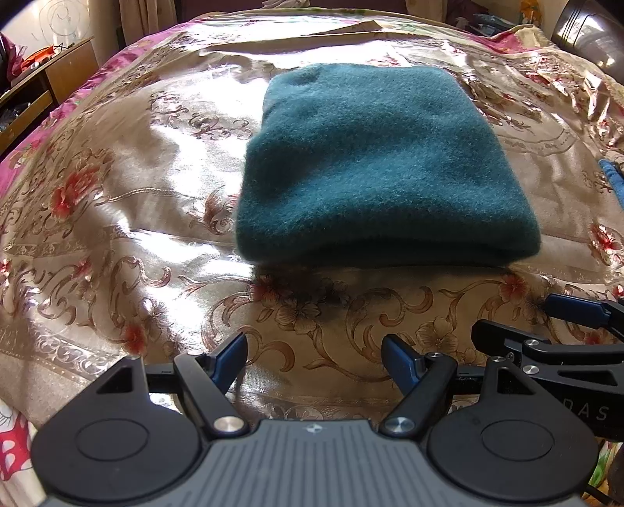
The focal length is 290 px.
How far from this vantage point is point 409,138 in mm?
190

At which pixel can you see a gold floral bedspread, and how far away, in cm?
(116,242), 19.1 cm

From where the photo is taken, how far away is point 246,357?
138 millimetres

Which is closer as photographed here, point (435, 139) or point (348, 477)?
point (348, 477)

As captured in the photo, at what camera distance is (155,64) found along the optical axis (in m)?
0.488

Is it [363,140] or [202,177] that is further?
[202,177]

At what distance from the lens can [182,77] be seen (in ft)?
1.231

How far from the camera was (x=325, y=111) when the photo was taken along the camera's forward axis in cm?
20.4

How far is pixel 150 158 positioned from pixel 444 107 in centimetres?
29.2

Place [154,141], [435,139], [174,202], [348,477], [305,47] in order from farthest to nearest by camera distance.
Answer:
1. [305,47]
2. [154,141]
3. [174,202]
4. [435,139]
5. [348,477]

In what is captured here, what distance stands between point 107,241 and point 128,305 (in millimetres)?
73

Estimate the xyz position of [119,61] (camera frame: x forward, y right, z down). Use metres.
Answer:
(0.562, -0.603, -0.650)

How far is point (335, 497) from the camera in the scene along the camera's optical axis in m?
0.040

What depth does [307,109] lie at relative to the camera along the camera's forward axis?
0.206 m

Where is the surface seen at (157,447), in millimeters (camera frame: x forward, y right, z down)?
(48, -34, 38)

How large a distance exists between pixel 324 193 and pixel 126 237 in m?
0.157

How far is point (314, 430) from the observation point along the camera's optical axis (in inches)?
2.35

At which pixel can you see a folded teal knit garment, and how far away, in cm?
[384,171], 17.1 cm

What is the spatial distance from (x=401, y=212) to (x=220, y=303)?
0.124m
